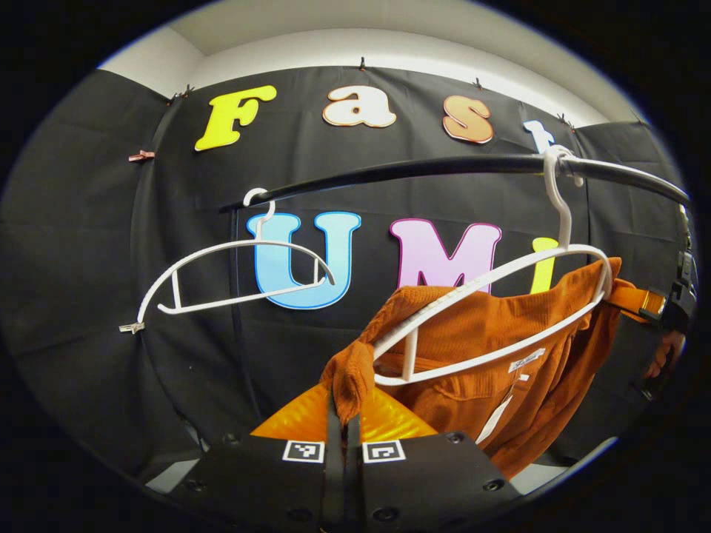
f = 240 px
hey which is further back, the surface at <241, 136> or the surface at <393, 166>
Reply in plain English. Comparing the surface at <241, 136> with the surface at <393, 166>, the object at greater depth is the surface at <241, 136>.
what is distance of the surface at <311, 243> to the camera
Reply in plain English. The surface at <311, 243> has a depth from the camera of 64.3cm.
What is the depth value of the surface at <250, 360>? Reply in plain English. Measured from the camera, the surface at <250, 360> is 66.4cm away.
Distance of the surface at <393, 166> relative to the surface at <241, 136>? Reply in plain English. A straight line from the surface at <241, 136> to the surface at <393, 166> would be 71.1cm long.
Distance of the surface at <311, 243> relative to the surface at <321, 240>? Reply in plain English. Between the surface at <321, 240> and the surface at <311, 243>, the distance is 2.9cm.
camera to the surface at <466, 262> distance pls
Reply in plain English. Seen from the camera, the surface at <466, 262> lies at a depth of 63.6cm.
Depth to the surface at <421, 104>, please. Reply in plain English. The camera sees the surface at <421, 104> at a depth of 63.7cm.
